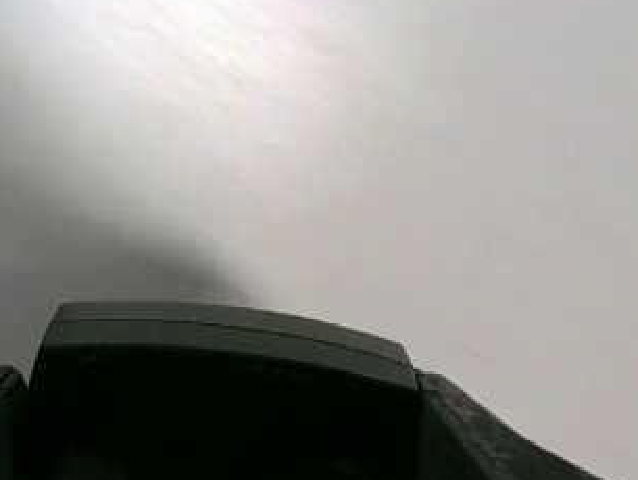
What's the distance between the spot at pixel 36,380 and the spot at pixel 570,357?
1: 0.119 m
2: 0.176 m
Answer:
2: 0.176 m
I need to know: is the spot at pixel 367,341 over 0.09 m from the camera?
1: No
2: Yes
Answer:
2: Yes
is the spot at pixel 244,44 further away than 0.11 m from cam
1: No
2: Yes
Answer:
2: Yes
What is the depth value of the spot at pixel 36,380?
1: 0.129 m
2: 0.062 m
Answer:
1: 0.129 m
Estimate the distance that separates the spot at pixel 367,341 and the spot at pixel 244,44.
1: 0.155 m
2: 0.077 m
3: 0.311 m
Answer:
2: 0.077 m
